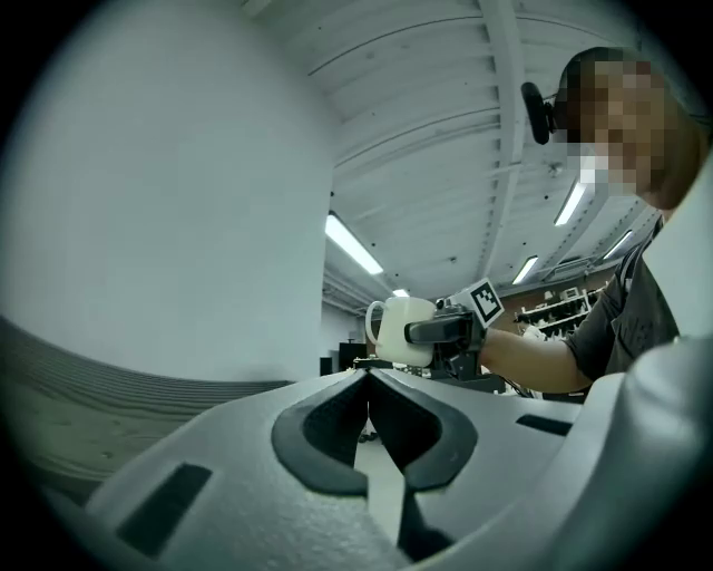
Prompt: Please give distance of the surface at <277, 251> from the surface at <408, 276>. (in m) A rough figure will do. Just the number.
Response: 3.41

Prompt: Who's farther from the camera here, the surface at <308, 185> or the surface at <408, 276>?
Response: surface at <408, 276>

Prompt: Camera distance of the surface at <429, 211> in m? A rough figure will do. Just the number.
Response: 1.87

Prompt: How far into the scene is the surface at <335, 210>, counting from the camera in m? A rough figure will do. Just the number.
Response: 1.84

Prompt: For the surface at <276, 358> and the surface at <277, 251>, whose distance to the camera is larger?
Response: surface at <277, 251>

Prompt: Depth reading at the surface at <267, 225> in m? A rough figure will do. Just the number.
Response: 0.30

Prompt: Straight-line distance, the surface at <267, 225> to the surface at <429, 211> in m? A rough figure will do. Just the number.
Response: 2.04

